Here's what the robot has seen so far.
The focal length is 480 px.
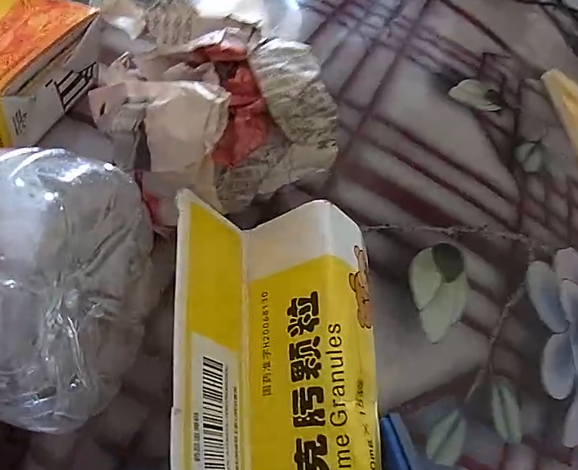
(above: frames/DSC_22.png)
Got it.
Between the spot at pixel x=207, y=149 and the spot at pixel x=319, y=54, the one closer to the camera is the spot at pixel x=207, y=149.
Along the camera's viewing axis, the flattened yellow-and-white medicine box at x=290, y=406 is 10.1 cm out.
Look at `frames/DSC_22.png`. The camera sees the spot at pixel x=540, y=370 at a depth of 16.4 cm.
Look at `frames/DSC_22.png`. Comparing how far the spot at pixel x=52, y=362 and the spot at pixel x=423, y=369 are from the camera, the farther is the spot at pixel x=423, y=369.
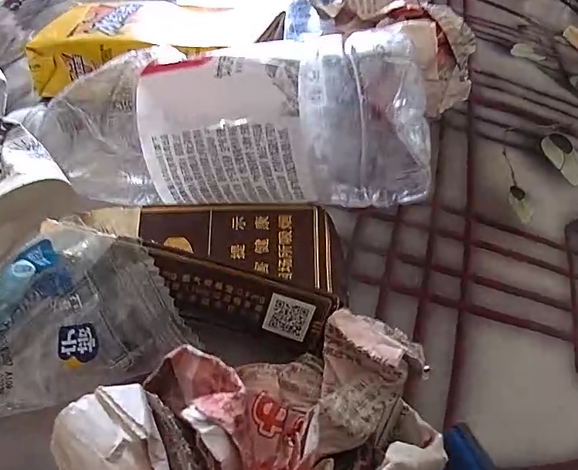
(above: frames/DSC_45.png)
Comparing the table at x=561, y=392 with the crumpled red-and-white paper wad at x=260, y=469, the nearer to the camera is the crumpled red-and-white paper wad.
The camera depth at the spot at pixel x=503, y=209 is 19.3 cm.
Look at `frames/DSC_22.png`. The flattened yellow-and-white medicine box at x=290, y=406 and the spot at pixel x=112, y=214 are 5.7 cm apart.
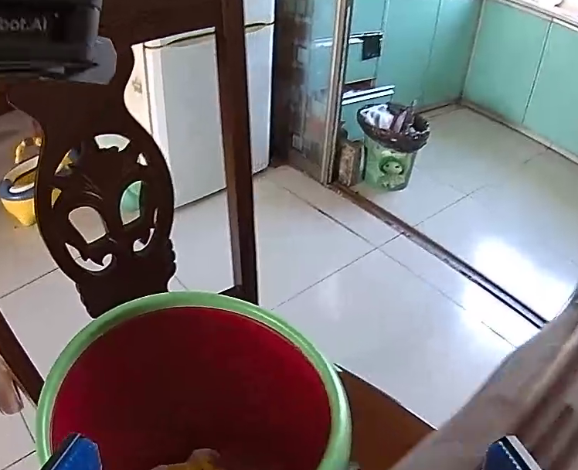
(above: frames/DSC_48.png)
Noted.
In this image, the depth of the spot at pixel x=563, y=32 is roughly 205.0 cm.
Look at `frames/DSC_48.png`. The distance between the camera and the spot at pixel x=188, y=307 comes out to 42.2 cm.
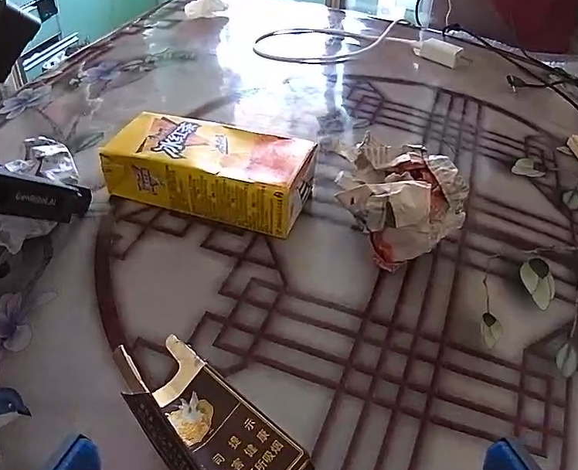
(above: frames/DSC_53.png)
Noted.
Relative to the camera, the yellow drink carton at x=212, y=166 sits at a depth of 27.8 cm.
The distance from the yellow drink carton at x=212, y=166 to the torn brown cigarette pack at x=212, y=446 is 16.1 cm.
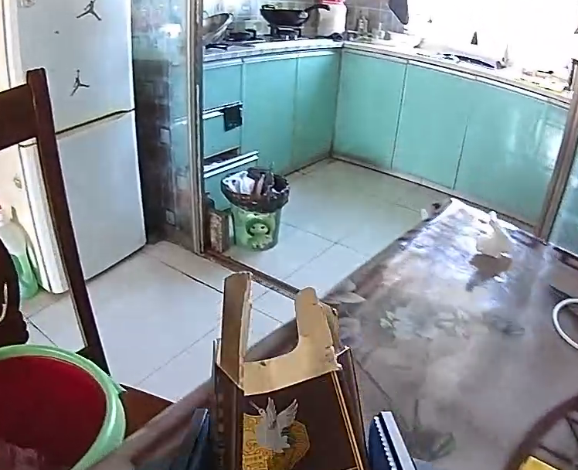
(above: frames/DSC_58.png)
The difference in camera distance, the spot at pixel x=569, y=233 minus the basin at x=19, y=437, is 55.3 cm.
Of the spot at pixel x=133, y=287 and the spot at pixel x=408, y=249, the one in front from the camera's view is the spot at pixel x=408, y=249.
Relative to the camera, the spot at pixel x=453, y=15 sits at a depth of 271.0 cm.
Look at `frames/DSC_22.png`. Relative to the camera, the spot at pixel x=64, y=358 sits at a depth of 8.1 cm.
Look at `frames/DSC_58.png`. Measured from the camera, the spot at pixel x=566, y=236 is 107.3 cm away.
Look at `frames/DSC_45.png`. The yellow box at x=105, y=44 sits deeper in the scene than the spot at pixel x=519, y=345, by 6.2 cm.
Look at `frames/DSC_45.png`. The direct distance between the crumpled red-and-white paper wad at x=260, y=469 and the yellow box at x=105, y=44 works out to 20.8 cm.
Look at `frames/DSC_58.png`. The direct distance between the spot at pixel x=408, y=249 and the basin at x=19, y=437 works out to 56.5 cm.
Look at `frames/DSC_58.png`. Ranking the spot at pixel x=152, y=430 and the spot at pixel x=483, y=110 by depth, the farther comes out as the spot at pixel x=483, y=110.
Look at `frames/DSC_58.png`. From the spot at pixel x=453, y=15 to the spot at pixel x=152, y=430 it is 308.7 cm.
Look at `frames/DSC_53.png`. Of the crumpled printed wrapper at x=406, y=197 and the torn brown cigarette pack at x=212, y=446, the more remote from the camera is the crumpled printed wrapper.
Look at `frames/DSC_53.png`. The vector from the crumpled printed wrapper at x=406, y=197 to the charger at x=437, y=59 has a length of 35.3 cm.
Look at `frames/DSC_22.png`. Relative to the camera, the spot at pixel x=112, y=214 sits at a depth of 9.3 cm.
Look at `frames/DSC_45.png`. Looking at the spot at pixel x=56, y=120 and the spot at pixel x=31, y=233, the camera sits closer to the spot at pixel x=31, y=233.
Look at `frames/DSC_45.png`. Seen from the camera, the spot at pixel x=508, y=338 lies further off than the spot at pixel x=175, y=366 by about 5.0 cm.
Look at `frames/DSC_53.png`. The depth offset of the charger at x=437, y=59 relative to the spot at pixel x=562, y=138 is 9.7 cm.
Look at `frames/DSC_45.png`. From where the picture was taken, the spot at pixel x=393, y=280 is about 16.5 cm away.
